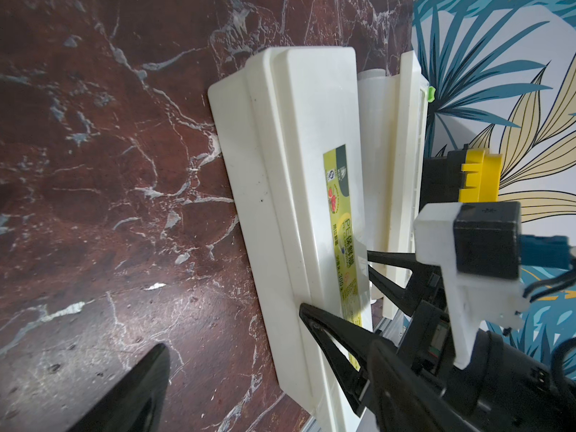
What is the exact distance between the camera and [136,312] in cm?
16.9

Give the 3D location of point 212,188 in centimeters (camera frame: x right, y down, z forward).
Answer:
(-6.7, -2.3, 20.9)

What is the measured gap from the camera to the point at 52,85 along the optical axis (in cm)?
12.2

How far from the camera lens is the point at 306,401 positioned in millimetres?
271

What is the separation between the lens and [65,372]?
0.139 m

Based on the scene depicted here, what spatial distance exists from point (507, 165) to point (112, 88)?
0.738 m

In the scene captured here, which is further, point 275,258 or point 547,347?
point 547,347

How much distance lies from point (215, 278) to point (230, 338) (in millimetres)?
67

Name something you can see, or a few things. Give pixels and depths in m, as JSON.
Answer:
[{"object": "milky roll", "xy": [373, 123], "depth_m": 0.344}]

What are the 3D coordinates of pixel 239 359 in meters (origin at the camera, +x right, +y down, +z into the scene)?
(-0.053, 0.144, 0.257)

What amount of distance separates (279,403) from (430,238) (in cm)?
29.4

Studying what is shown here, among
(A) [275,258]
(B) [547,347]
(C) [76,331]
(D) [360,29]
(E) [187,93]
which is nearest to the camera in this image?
(C) [76,331]

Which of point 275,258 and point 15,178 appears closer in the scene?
point 15,178

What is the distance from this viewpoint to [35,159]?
0.393 ft

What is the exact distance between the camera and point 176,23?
17.1 cm

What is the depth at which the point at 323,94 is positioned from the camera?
0.172m

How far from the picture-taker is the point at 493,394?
155 mm

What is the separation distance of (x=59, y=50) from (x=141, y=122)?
0.051 m
